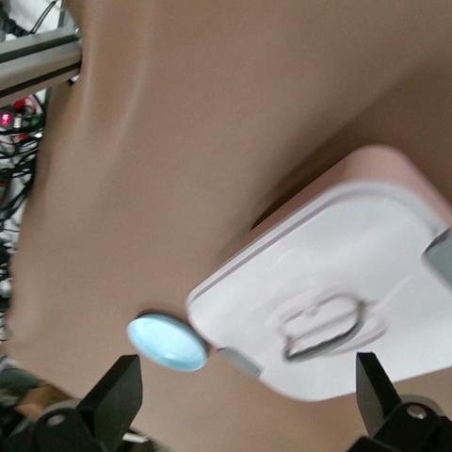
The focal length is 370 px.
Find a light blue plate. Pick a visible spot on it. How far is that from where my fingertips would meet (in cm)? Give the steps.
Where the fingertips would meet: pixel (249, 360), depth ≈ 16.4 cm
Light blue plate: pixel (161, 336), depth ≈ 80.3 cm
Forward = object depth - fingertip depth = 80.3 - 16.4 = 63.9 cm
Right of the fingertips ≈ -23.6 cm
Down from the fingertips ≈ 18.2 cm
Straight-line distance = √(forward² + right² + down²) = √(63.9² + (-23.6)² + 18.2²) = 70.5 cm
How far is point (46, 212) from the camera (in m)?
0.663
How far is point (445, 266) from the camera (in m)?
0.304
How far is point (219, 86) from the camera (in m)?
0.429
